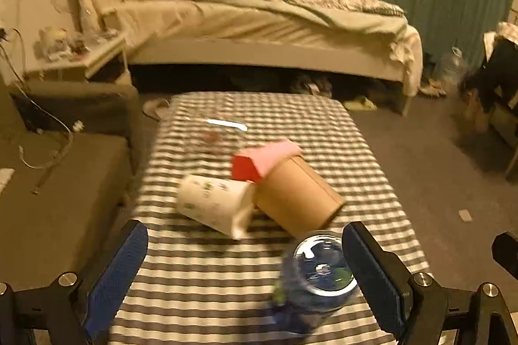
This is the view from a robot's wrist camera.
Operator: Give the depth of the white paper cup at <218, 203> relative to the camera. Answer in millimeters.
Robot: The z-distance from the camera to the white paper cup at <218, 203> is 298 mm.
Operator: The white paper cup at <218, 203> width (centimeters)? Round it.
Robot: The true width of the white paper cup at <218, 203> is 6 cm.
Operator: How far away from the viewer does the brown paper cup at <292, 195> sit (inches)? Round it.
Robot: The brown paper cup at <292, 195> sits 12 in from the camera.
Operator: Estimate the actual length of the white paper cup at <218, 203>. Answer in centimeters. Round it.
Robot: From one end to the other, the white paper cup at <218, 203> is roughly 9 cm.
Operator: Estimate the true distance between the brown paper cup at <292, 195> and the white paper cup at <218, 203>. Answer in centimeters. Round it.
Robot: From the brown paper cup at <292, 195> to the white paper cup at <218, 203> it is 8 cm.
